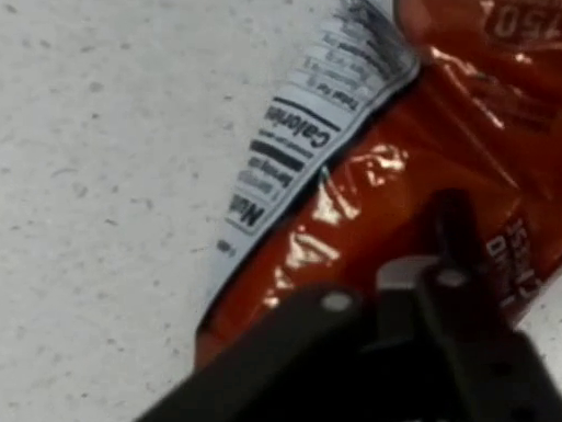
> Between point <14, 236> and point <321, 110>, which is at greater depth?
point <14, 236>
> How much depth separates the bag at pixel <483, 98> from point <98, 324>?
9.9 centimeters
> What's the straight distance from point <447, 57> over to the bag at pixel <483, 98>?
1.0 centimeters
> Is point <447, 57> further back in the scene than point <322, 26>? True or false?
false
> So which is further, point <548, 351> or point <492, 399>?
point <548, 351>
> Roughly how far is point <14, 236> from point <492, 399> in the actual scene?
16.3 centimeters
